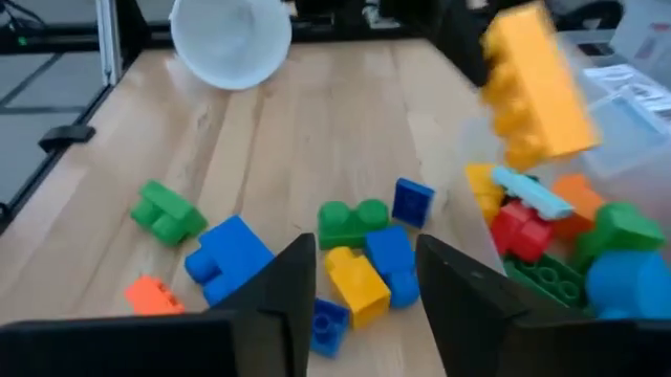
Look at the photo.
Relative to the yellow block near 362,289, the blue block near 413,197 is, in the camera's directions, 48mm to the right, 65mm up and 53mm forward.
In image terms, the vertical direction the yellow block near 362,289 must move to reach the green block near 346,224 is up.
